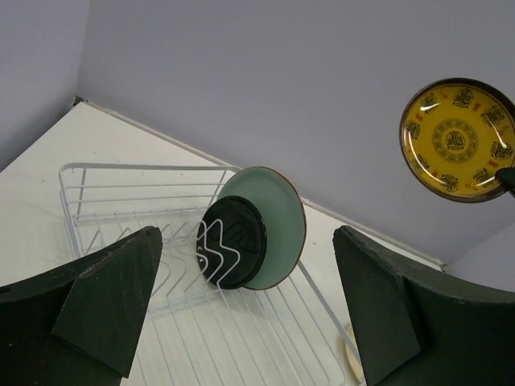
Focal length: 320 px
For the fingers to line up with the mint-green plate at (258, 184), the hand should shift 0.5 cm to the right.
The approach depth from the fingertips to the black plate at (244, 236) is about 17.5 cm.
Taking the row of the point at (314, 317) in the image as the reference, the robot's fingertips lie above it.
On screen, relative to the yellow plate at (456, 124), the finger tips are lower.
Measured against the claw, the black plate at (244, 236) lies left.
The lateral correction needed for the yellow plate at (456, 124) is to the right.
